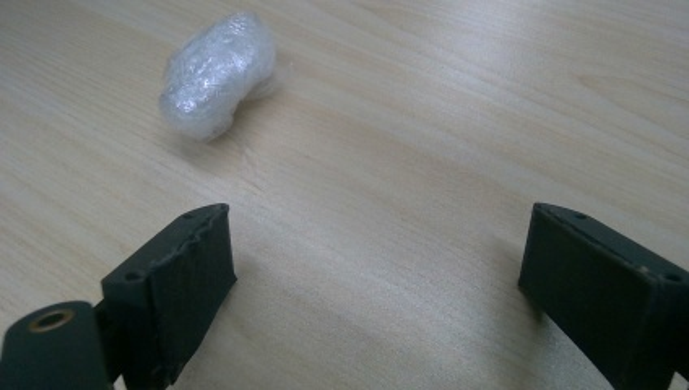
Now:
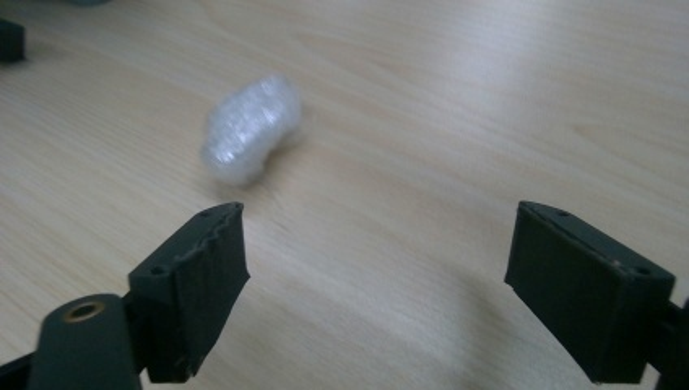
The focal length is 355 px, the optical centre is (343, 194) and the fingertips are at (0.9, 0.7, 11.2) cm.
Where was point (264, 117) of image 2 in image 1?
[232, 61]
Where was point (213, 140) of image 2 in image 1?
[173, 87]
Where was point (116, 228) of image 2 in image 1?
[68, 188]
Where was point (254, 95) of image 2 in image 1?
[220, 35]
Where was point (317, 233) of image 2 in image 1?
[292, 192]
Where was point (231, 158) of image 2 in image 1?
[193, 107]
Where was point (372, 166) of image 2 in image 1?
[355, 119]
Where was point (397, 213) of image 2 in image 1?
[381, 171]
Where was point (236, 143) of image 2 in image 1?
[199, 91]
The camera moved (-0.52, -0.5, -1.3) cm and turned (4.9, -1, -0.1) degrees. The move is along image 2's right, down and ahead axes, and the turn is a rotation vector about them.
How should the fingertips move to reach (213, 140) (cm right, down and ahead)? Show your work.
Match in image 1: (173, 87)
Lens distortion: small
Without the rotation = (173, 87) rotated by (-4.9, 1, 0.1) degrees = (184, 120)
Shift in x = 184 - 213 = -29 px
Pixels from centre = 184 - 343 = -159 px
Depth = (focal length × move right - pixels from centre × move ahead) / shift = (355 × (-0.52) - (-159) × (-1.3)) / (-29) = (-184.6 - 206.7) / (-29) = -391.3 / (-29) = 13.5 cm
Right of the camera = (x - centre x) × depth / focal length = (213 - 343) × 13.5 / 355 = -4.9 cm
Down from the camera = (y - centre y) × depth / focal length = (140 - 194) × 13.5 / 355 = -2.1 cm
From the fingertips = (right, down, depth) - fingertips = (-4.9, -2.1, 13.5) - (0.9, 0.7, 11.2) = (-5.8, -2.8, 2.3) cm
Is that point where the fingertips would close? no
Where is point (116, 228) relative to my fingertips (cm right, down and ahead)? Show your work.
Match in image 1: (68, 188)
Lens distortion: small
Without the rotation = (68, 188) rotated by (-4.9, 1, 0.1) degrees = (77, 218)
Shift in x = 77 - 116 = -39 px
Pixels from centre = 77 - 343 = -266 px
Depth = (focal length × move right - pixels from centre × move ahead) / shift = (355 × (-0.52) - (-266) × (-1.3)) / (-39) = (-184.6 - 345.8) / (-39) = -530.4 / (-39) = 13.6 cm
Right of the camera = (x - centre x) × depth / focal length = (116 - 343) × 13.6 / 355 = -8.7 cm
Down from the camera = (y - centre y) × depth / focal length = (228 - 194) × 13.6 / 355 = 1.3 cm
From the fingertips = (right, down, depth) - fingertips = (-8.7, 1.3, 13.6) - (0.9, 0.7, 11.2) = (-9.6, 0.6, 2.4) cm
Is that point where the fingertips would close? no
